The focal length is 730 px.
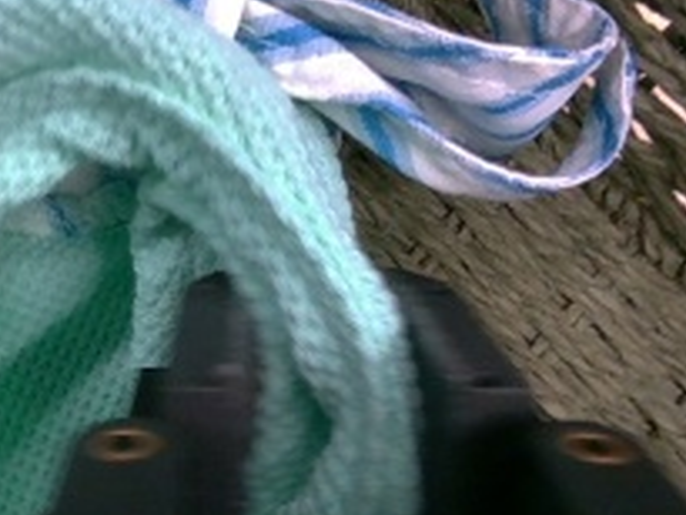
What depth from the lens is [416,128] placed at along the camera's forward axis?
0.373ft

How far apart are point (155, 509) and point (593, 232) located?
4.37 inches

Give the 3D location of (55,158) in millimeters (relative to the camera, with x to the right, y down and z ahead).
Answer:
(-36, -12, 87)

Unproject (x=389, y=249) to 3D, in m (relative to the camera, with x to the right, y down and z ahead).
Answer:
(0.008, -0.001, 0.141)

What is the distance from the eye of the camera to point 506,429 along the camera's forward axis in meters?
0.07

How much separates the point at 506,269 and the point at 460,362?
0.218ft

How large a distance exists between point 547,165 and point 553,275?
0.02m

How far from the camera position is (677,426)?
5.66 inches

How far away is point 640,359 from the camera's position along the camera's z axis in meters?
0.14

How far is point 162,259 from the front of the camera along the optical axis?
9.3 centimetres

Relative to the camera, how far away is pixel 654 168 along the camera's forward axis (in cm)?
13.0

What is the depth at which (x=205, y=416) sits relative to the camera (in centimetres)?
7.1

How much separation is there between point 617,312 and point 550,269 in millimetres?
15

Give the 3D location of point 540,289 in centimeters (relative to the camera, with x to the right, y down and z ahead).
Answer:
(3.7, 0.6, 14.4)

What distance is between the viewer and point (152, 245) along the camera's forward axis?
0.09m

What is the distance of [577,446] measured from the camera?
0.235 feet

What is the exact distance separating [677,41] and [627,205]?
4.5 centimetres

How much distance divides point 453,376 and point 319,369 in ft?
0.06
